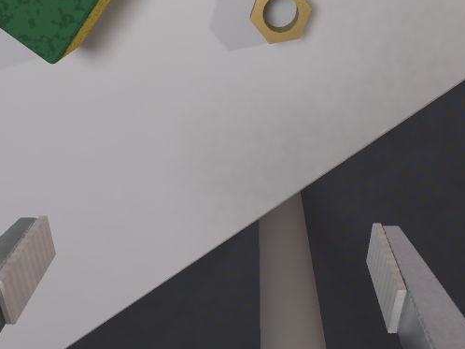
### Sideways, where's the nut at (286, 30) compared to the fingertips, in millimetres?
25 mm right

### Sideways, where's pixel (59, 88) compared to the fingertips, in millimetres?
95 mm left

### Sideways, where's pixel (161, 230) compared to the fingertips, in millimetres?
49 mm left

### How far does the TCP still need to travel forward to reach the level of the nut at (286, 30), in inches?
5.5 in

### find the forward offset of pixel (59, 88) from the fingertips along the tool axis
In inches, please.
5.9 in

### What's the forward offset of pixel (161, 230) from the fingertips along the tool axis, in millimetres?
148 mm

